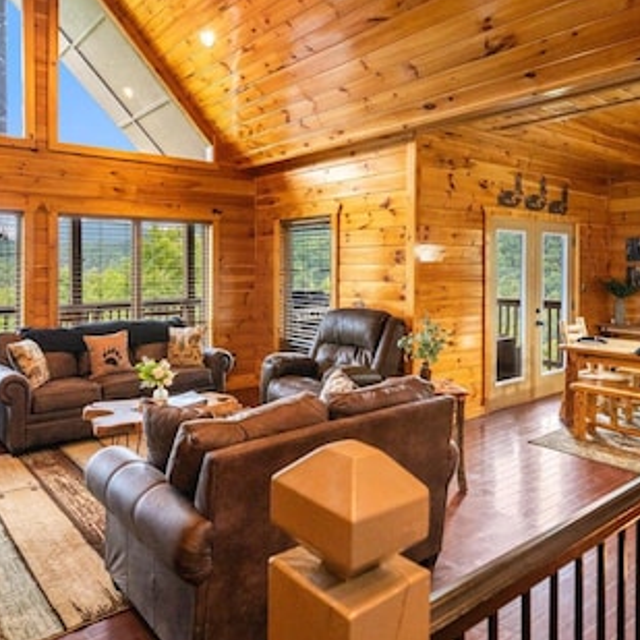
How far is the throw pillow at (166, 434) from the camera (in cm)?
237.3
